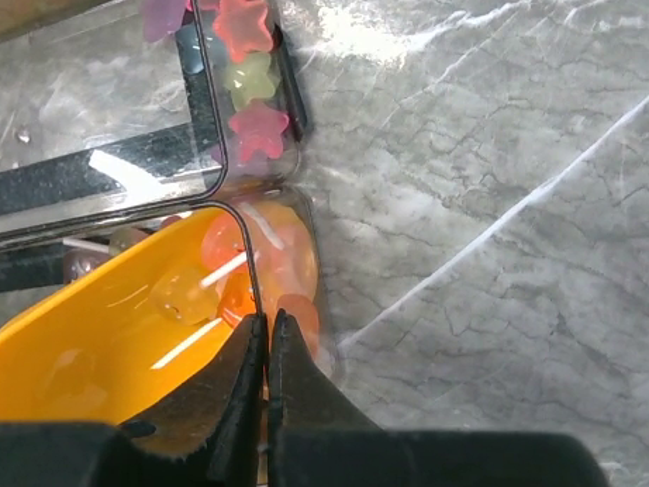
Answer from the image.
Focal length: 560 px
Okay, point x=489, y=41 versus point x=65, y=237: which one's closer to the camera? It looks like point x=489, y=41 is nearer.
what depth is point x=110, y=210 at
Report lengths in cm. Its depth is about 21.4cm.
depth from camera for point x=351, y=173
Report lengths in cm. Estimated at 18.6cm.
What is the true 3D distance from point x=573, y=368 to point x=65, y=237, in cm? Straight line: 19.1cm.
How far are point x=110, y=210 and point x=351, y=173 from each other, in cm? I get 9.7cm.
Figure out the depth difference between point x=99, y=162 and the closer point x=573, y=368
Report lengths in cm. Something like 3.1cm.
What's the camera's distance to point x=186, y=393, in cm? Roughly 8.9cm.
